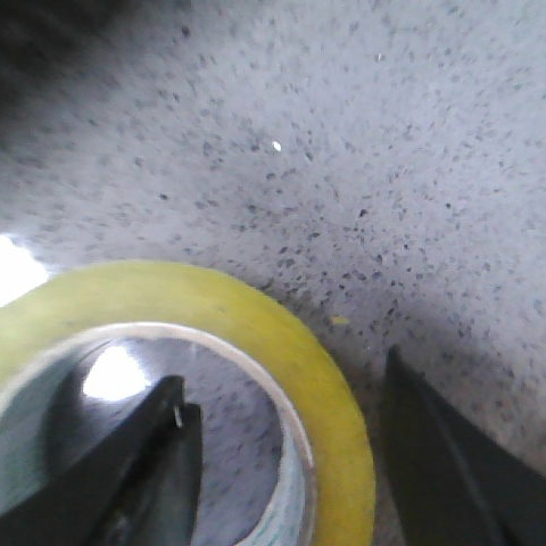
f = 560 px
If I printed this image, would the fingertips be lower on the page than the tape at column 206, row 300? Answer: Yes.
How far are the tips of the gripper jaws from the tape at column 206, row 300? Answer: Around 35 mm, I'd say.
